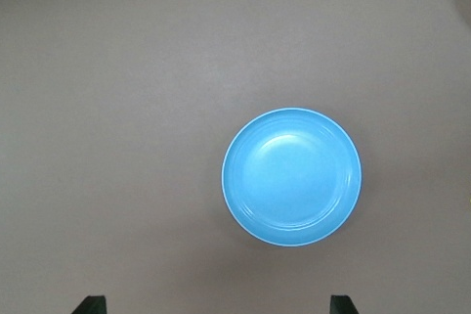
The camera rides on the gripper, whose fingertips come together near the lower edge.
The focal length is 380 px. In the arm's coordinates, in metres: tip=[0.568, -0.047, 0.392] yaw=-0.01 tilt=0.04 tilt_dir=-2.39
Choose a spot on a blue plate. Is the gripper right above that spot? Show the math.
Blue plate: at (291, 175)
Going straight down, the gripper lands at: (244, 172)
Error right in the image ≈ 0.068 m
Error up in the image ≈ -0.006 m
Image right, in the arm's axes = (cos(yaw), sin(yaw)) = (cos(-0.01), sin(-0.01)) = (1.000, -0.010)
Image up, in the arm's axes = (-sin(yaw), cos(yaw)) = (0.010, 1.000)
Move = error right × image right + error up × image up = 0.068 × (1.000, -0.010) + (-0.006) × (0.010, 1.000) = (0.068, -0.007) m
Target = tip + move = (0.568, -0.047) + (0.068, -0.007) = (0.636, -0.054) m
Distance to move = √(0.068² + (-0.007)²) = 0.068 m
Lined up (within 0.02 m)? 0.068 ≥ 0.02, so no
